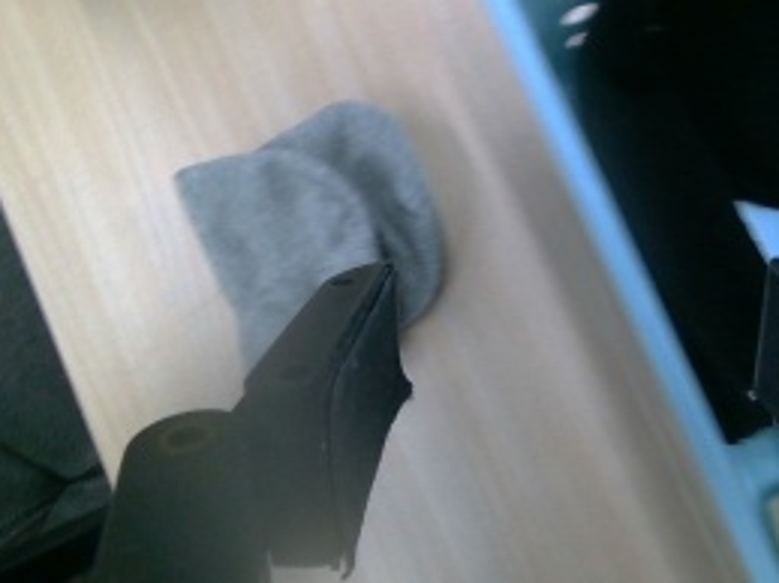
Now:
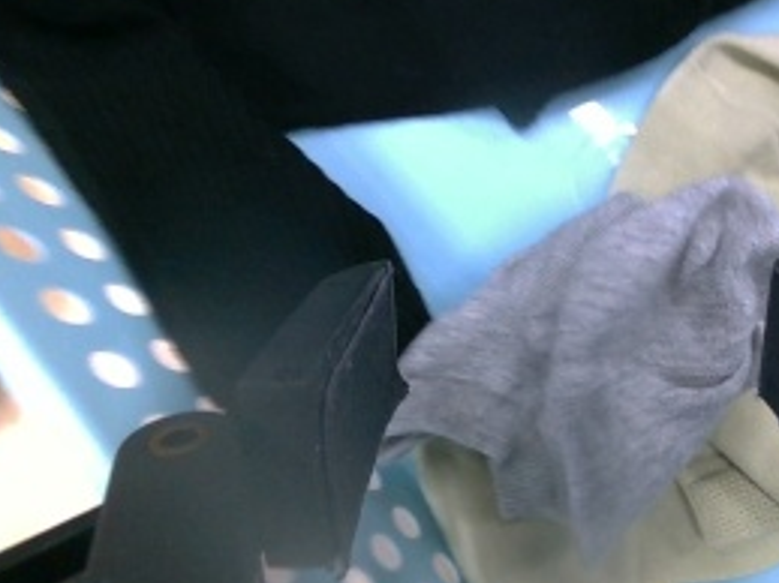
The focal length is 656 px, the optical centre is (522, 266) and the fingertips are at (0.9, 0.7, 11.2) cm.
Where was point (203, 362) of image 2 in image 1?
[697, 365]
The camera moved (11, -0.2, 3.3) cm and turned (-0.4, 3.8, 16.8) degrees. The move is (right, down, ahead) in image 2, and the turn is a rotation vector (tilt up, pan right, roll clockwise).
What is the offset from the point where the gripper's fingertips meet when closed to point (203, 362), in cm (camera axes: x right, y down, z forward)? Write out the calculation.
In image 1: (697, 365)
Lens distortion: small
With the camera's turn undone = (697, 365) rotated by (0.4, -3.8, -16.8) degrees = (672, 311)
Parallax in x = 672 − 203 = 469 px
Pixels from centre = 672 − 522 = 150 px
Depth = (focal length × move right − pixels from centre × move ahead) ÷ parallax = (656 × 11 − 150 × 3.3) ÷ 469 = (7216 − 495) ÷ 469 = 6721 ÷ 469 = 14.3 cm
Right of the camera = (x − centre x) × depth ÷ focal length = (203 − 522) × 14.3 ÷ 656 = -7.0 cm
Down from the camera = (y − centre y) × depth ÷ focal length = (362 − 266) × 14.3 ÷ 656 = 2.1 cm
Offset = (right, down, depth) − fingertips = (-7.0, 2.1, 14.3) − (0.9, 0.7, 11.2) = (-7.9, 1.4, 3.1) cm
Would the fingertips close on that exact spot? no
